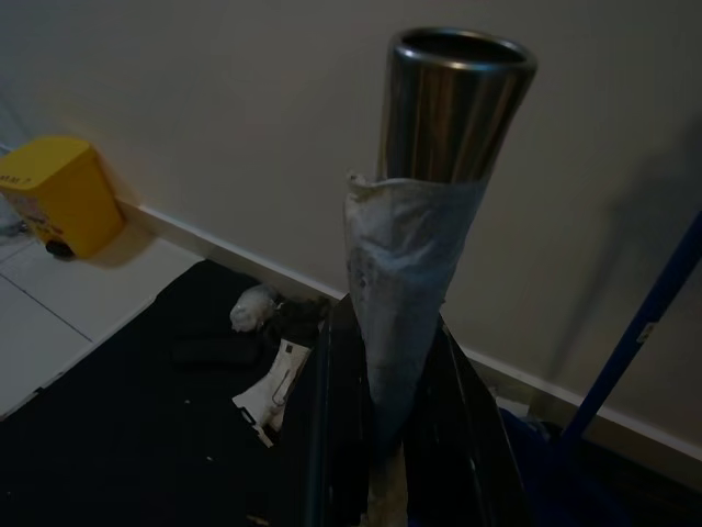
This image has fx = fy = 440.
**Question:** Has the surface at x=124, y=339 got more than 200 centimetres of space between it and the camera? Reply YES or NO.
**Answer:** NO

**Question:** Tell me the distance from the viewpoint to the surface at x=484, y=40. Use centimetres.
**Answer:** The z-distance from the camera to the surface at x=484, y=40 is 7.3 centimetres.

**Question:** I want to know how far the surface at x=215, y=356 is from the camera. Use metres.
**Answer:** Seen from the camera, the surface at x=215, y=356 lies at a depth of 0.833 metres.

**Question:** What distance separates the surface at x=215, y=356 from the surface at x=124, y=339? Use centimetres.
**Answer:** The Euclidean distance from the surface at x=215, y=356 to the surface at x=124, y=339 measures 21.0 centimetres.

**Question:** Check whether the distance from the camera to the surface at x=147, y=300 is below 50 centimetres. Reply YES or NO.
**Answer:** NO

